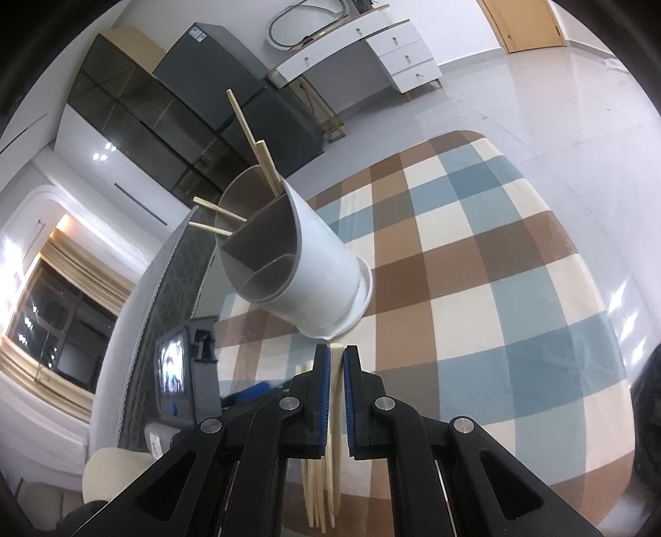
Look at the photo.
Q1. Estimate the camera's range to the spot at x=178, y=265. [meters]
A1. Approx. 0.873 m

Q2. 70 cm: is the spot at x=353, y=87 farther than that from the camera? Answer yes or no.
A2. Yes

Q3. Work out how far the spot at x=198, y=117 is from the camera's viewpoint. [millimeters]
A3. Approx. 1327 mm

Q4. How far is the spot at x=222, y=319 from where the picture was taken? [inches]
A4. Approx. 19.0 in

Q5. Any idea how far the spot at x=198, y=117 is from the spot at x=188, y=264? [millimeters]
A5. Approx. 1252 mm

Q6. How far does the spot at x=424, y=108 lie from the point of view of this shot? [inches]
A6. Approx. 47.4 in

